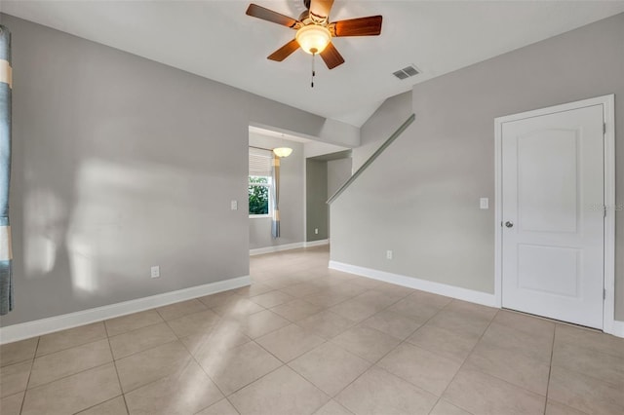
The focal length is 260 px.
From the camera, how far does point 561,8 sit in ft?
7.13

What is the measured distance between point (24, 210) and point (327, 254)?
186 inches

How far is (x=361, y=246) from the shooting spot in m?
4.18

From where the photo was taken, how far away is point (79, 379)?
5.71ft

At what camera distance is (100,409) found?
4.87 feet

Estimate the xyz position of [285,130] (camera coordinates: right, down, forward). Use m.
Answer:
(-0.44, -1.27, 4.19)

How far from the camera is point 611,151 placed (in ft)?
7.45

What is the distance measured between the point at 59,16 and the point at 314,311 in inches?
143

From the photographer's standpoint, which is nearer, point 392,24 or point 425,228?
point 392,24

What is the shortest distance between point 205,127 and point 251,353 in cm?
269

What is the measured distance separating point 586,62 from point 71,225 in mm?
5119

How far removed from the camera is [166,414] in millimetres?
1440

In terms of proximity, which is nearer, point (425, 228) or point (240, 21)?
point (240, 21)

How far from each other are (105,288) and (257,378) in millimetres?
1999

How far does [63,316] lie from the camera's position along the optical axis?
2.43 m

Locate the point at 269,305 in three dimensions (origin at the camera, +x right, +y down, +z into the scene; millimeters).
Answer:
(-492, 1137, 2973)

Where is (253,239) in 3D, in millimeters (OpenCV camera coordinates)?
(-1382, 743, 6004)

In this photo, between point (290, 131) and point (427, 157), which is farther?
point (290, 131)

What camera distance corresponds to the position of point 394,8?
2.14 metres

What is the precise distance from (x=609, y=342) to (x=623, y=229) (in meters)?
0.97

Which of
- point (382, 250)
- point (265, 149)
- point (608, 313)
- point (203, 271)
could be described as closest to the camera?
point (608, 313)

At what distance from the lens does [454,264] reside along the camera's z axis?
319cm

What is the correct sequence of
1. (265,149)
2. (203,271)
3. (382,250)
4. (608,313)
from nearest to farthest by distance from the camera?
(608,313), (203,271), (382,250), (265,149)
